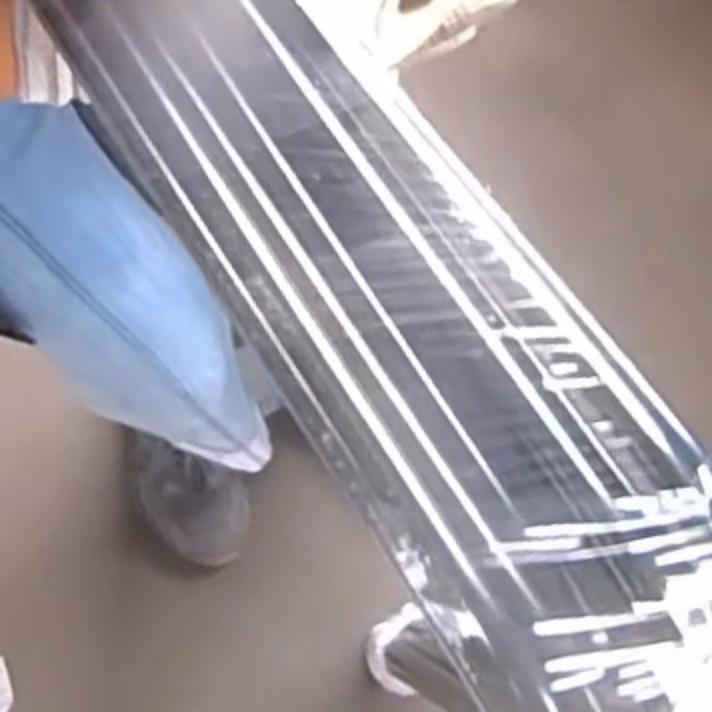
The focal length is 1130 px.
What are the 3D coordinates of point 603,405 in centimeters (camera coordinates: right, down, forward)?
(6.2, 1.2, 29.0)

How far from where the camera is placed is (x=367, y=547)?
42.54 inches

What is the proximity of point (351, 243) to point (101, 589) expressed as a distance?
0.84 metres

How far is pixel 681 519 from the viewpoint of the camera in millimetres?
290

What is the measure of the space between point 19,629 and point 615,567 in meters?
0.88

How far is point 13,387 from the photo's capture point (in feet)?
3.54

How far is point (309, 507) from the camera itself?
109.5 cm

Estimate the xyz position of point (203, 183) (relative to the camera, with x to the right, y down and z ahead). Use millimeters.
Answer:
(-43, -48, 310)

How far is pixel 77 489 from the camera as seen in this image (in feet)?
3.55

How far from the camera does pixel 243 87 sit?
31.9 cm

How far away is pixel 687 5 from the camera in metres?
1.29

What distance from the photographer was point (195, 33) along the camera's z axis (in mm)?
322

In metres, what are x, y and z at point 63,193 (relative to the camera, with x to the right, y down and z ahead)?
(-0.141, -0.078, 0.534)

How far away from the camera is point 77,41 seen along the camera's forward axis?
12.54 inches

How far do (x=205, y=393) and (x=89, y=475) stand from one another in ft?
1.41
